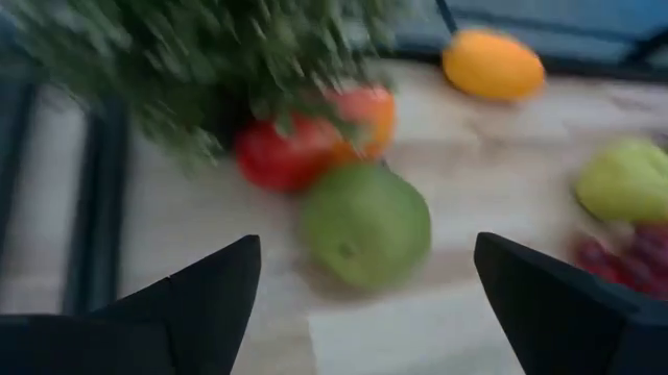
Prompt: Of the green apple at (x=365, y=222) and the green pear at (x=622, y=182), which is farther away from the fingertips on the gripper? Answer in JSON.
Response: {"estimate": "green pear"}

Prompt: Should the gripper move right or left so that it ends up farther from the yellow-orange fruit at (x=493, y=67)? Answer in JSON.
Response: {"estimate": "left"}

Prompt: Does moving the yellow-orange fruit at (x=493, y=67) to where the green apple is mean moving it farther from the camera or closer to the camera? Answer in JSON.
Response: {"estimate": "closer"}

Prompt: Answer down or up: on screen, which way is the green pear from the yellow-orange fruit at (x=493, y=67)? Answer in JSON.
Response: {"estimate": "down"}

